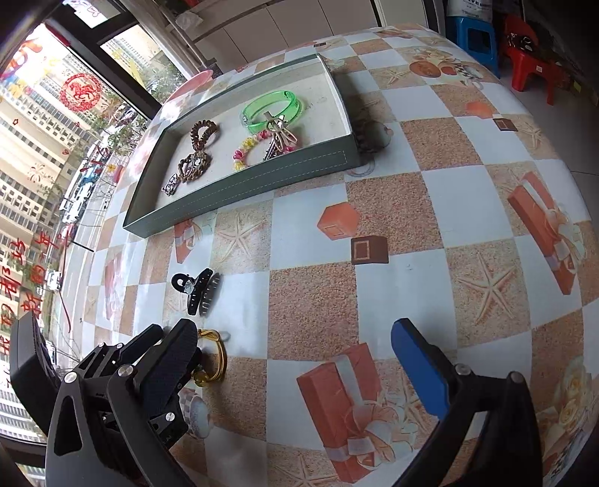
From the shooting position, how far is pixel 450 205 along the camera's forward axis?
0.14m

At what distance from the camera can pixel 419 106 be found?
0.570 feet

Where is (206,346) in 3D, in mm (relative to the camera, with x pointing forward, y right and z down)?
(174, -73, 76)

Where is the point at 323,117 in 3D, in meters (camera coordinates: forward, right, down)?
(0.212, 0.032, -0.148)

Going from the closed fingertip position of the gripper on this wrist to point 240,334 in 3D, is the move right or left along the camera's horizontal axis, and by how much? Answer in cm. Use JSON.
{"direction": "left", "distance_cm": 4.2}

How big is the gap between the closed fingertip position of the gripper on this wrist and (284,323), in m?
0.03

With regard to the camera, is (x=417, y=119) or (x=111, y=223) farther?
(x=111, y=223)

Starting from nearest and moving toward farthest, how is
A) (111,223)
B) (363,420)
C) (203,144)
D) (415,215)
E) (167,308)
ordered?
(363,420)
(415,215)
(167,308)
(203,144)
(111,223)

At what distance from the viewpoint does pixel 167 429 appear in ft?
0.32

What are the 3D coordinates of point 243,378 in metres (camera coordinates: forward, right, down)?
(0.153, -0.038, 0.091)

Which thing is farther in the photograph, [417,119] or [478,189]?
[417,119]

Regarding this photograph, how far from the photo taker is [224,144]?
0.850 ft

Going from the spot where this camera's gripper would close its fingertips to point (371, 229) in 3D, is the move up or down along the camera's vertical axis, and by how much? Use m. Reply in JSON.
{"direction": "up", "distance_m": 0.055}

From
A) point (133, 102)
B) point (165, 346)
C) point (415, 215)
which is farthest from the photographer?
point (133, 102)

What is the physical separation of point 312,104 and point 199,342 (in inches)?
10.92

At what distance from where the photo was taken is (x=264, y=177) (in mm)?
185

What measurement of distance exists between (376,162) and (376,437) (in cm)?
20.5

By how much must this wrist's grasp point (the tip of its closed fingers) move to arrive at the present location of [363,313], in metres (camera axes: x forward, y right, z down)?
(0.009, 0.044, 0.000)

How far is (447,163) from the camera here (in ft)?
0.48

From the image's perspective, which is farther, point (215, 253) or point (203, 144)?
point (203, 144)

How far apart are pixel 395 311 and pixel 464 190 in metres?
0.11

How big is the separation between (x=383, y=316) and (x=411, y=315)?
18mm

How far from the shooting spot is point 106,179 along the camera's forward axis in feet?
8.66

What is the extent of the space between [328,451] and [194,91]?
696 millimetres

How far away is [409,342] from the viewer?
89 mm

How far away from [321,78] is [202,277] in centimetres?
29.6

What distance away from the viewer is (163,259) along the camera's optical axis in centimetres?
23.5
